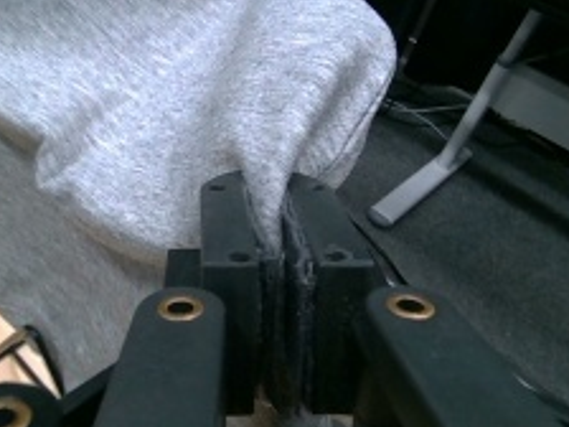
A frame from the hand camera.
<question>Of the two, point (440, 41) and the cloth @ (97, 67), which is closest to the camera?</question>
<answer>The cloth @ (97, 67).</answer>
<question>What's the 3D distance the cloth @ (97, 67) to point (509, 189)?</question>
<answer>Approx. 175.8 cm.</answer>
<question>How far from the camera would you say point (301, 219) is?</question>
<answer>Approx. 9.1 cm.</answer>
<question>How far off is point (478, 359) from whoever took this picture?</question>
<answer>Approx. 6.4 cm.</answer>
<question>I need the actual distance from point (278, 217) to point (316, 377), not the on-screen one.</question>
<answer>Approx. 2.7 cm.</answer>
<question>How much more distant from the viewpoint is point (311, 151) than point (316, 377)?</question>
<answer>Approx. 3.4 cm.</answer>
